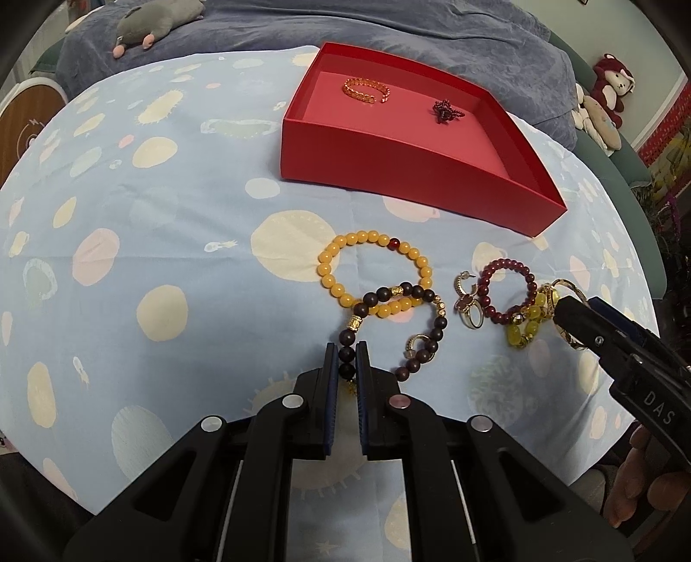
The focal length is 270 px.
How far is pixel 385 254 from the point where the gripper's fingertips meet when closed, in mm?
68

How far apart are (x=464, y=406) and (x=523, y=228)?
0.551 ft

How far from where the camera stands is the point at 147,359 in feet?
0.361

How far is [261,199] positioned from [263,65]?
0.278 meters

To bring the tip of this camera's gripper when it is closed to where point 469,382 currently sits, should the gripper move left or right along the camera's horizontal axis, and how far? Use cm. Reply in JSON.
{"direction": "right", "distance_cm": 7.5}

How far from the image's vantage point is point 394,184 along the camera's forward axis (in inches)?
6.90

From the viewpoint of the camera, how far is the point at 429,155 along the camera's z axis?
14.9 centimetres

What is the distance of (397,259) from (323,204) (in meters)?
0.061

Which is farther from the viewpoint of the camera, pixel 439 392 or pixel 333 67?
pixel 333 67

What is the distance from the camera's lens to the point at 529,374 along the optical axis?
0.496 feet

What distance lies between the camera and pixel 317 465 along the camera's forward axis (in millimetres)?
108

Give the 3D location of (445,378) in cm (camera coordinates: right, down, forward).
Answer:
(5.8, 5.7, 14.0)

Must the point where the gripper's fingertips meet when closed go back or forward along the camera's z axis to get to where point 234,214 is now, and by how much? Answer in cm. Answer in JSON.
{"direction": "forward", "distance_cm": 2.7}

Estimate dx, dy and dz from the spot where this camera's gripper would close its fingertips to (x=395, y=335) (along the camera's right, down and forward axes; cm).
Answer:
(2.8, -0.4, 1.5)

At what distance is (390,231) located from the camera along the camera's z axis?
0.175m

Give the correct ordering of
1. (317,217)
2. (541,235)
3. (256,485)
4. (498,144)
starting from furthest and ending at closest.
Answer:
(498,144)
(541,235)
(317,217)
(256,485)

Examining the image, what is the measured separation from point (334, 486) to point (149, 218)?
20.0cm

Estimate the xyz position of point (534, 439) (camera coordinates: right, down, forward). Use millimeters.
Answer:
(135, 114, 130)

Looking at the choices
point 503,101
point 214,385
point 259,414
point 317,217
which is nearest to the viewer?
point 259,414

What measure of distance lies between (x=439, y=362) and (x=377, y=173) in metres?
0.126

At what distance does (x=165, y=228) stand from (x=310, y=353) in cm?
12.4

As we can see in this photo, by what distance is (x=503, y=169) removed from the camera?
0.254 metres

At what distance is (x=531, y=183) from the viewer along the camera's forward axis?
8.42 inches

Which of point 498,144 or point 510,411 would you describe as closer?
point 510,411

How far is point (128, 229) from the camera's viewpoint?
5.37 inches

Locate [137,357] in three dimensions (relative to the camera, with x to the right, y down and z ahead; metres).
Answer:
(-0.115, 0.042, 0.109)

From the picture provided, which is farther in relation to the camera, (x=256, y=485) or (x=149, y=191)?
(x=149, y=191)
